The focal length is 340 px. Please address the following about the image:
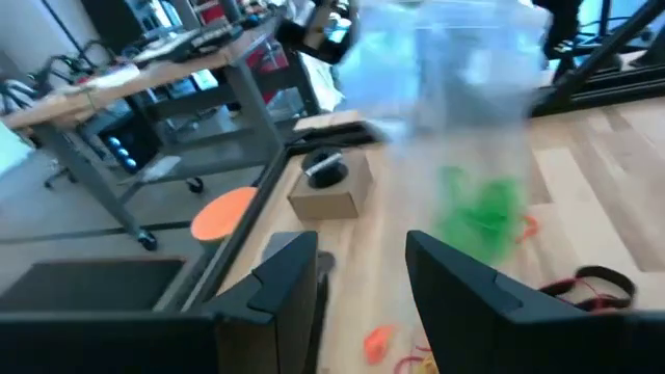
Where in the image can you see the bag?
(469, 125)

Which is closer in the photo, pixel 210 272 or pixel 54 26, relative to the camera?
pixel 210 272

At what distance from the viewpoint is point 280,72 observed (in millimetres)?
1803

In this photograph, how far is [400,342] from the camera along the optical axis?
13.47 inches

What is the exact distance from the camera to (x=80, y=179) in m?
1.789

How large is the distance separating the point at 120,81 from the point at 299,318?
1.508 meters

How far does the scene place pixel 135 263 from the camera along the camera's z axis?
2074 mm

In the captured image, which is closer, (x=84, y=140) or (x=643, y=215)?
(x=643, y=215)

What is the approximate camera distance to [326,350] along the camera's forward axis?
1.181 ft

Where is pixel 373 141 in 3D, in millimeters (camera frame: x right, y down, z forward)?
(78, -98, 682)

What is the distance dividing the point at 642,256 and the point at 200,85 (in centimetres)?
211.4

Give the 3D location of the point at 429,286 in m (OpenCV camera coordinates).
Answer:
(0.025, 0.025, 0.087)

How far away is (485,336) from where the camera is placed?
62 mm

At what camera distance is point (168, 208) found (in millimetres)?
2524

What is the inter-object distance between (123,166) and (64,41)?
1.483 metres

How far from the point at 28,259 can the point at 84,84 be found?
1.967m

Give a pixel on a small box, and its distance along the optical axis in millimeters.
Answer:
[330,190], 505 millimeters

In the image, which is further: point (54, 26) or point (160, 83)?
point (54, 26)

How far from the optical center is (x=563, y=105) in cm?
55.4
